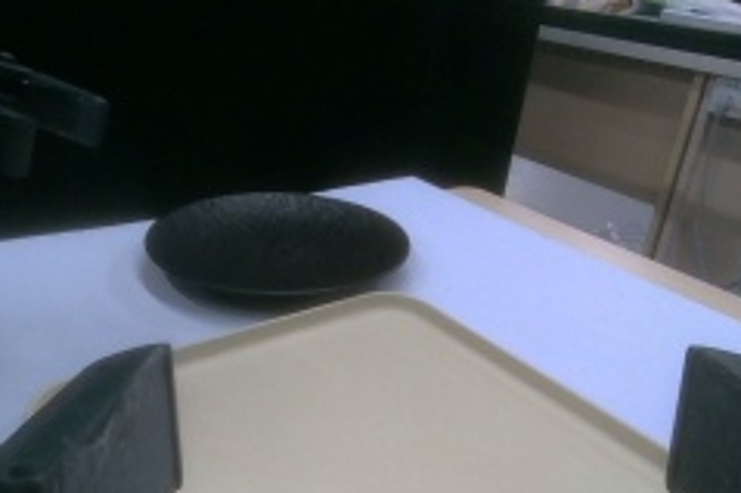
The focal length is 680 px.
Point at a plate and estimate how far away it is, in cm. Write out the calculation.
Position in the image: (277, 243)
Edges: (147, 249), (407, 249)
Span in pixels = 407 − 147 = 260 px
Actual span ≈ 20.3 cm
Distance from the camera = focal length × actual span / span in pixels = 680 × 20.3 / 260 = 53.1 cm
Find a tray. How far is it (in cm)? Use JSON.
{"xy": [404, 488], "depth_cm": 33.4}
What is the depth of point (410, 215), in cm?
66.3
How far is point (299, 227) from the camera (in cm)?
59.8
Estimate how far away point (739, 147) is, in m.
1.059
